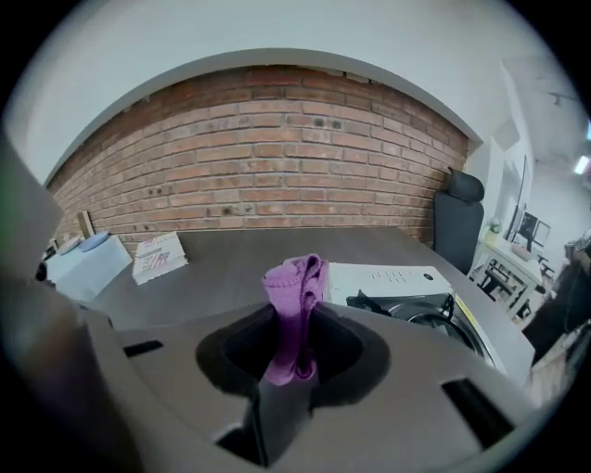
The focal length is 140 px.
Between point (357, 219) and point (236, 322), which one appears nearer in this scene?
point (236, 322)

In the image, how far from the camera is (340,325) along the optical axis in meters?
0.07

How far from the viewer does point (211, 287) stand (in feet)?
0.99

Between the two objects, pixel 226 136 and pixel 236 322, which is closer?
pixel 236 322

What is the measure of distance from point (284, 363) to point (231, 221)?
59.6 centimetres

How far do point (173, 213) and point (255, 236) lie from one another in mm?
432

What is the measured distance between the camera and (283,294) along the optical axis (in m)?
0.09

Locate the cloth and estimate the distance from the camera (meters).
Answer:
(292,306), 0.090 meters

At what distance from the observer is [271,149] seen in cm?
48.6

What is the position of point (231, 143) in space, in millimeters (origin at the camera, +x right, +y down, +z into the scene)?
(-249, -363, 456)

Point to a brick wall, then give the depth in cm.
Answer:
(259, 156), 49.1 cm

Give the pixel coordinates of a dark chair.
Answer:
(459,225)

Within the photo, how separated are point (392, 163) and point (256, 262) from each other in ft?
2.39

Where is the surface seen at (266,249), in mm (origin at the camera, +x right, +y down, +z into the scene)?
(-99, 43, 473)

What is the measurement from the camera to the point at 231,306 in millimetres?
264

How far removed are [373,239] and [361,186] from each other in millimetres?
243

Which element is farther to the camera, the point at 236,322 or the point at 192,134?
the point at 192,134

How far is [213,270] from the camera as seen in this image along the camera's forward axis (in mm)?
361

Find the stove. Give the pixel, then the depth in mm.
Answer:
[398,287], 205 mm

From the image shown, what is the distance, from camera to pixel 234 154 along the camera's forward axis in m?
0.48

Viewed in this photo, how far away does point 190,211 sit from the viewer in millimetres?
549
